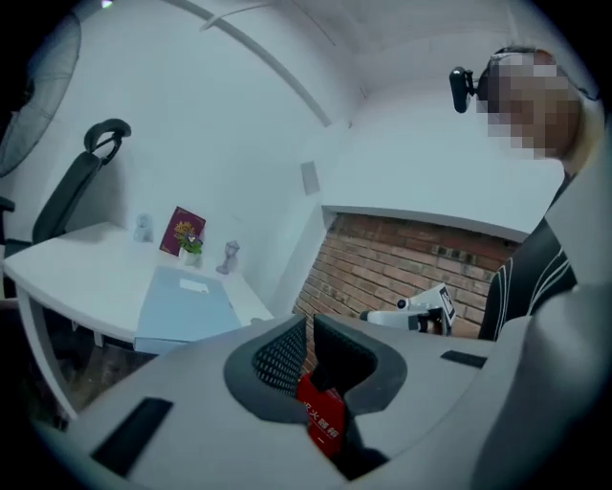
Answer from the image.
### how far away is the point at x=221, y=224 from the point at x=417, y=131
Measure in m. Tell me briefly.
That's roughly 1.36 meters.

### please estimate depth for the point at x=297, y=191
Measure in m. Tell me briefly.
About 1.01 meters.

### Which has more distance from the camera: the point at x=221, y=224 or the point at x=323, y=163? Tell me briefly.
The more distant is the point at x=323, y=163.

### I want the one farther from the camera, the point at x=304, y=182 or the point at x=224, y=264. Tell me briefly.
The point at x=304, y=182 is further away.

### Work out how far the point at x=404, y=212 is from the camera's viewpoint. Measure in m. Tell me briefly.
0.61 meters, roughly.

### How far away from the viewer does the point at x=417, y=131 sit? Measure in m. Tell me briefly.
The depth is 0.66 meters.

